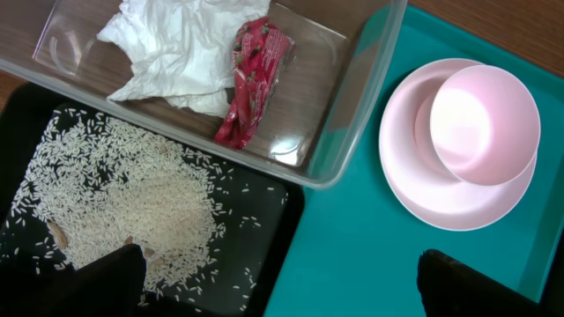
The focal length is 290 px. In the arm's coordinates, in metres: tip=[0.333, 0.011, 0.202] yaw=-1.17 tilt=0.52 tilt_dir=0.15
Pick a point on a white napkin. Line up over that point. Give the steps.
White napkin: at (173, 34)
Where the gripper would land: (255, 199)
Error right in the image ≈ -0.077 m
Error up in the image ≈ 0.153 m
Image right, in the arm's axes = (cos(yaw), sin(yaw)) = (cos(-1.17), sin(-1.17)) = (0.390, -0.921)
Image up, in the arm's axes = (-sin(yaw), cos(yaw)) = (0.921, 0.390)
Move = error right × image right + error up × image up = -0.077 × (0.390, -0.921) + 0.153 × (0.921, 0.390) = (0.111, 0.131) m
Target = tip + move = (0.333, 0.011) + (0.111, 0.131) = (0.444, 0.142) m
Distance to move = √(0.111² + 0.131²) = 0.172 m
Lined up already (within 0.02 m)? 0.172 ≥ 0.02, so no
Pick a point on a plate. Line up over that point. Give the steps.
Plate: at (456, 205)
Where the gripper would land: (255, 199)
Error right in the image ≈ 0.227 m
Error up in the image ≈ -0.007 m
Image right, in the arm's axes = (cos(yaw), sin(yaw)) = (cos(-1.17), sin(-1.17)) = (0.390, -0.921)
Image up, in the arm's axes = (-sin(yaw), cos(yaw)) = (0.921, 0.390)
Move = error right × image right + error up × image up = 0.227 × (0.390, -0.921) + (-0.007) × (0.921, 0.390) = (0.082, -0.212) m
Target = tip + move = (0.333, 0.011) + (0.082, -0.212) = (0.415, -0.201) m
Distance to move = √(0.082² + (-0.212)²) = 0.227 m
Lined up already (within 0.02 m)? 0.227 ≥ 0.02, so no
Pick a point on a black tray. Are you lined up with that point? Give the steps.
Black tray: at (253, 246)
Where the gripper would land: (255, 199)
Error right in the image ≈ -0.001 m
Error up in the image ≈ -0.048 m
Image right, in the arm's axes = (cos(yaw), sin(yaw)) = (cos(-1.17), sin(-1.17)) = (0.390, -0.921)
Image up, in the arm's axes = (-sin(yaw), cos(yaw)) = (0.921, 0.390)
Move = error right × image right + error up × image up = -0.001 × (0.390, -0.921) + (-0.048) × (0.921, 0.390) = (-0.045, -0.018) m
Target = tip + move = (0.333, 0.011) + (-0.045, -0.018) = (0.288, -0.007) m
Distance to move = √((-0.045)² + (-0.018)²) = 0.048 m
Lined up (within 0.02 m)? 0.048 ≥ 0.02, so no
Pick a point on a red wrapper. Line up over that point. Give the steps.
Red wrapper: at (263, 47)
Where the gripper would land: (255, 199)
Error right in the image ≈ 0.004 m
Error up in the image ≈ 0.143 m
Image right, in the arm's axes = (cos(yaw), sin(yaw)) = (cos(-1.17), sin(-1.17)) = (0.390, -0.921)
Image up, in the arm's axes = (-sin(yaw), cos(yaw)) = (0.921, 0.390)
Move = error right × image right + error up × image up = 0.004 × (0.390, -0.921) + 0.143 × (0.921, 0.390) = (0.133, 0.052) m
Target = tip + move = (0.333, 0.011) + (0.133, 0.052) = (0.466, 0.063) m
Distance to move = √(0.133² + 0.052²) = 0.143 m
Lined up already (within 0.02 m)? 0.143 ≥ 0.02, so no
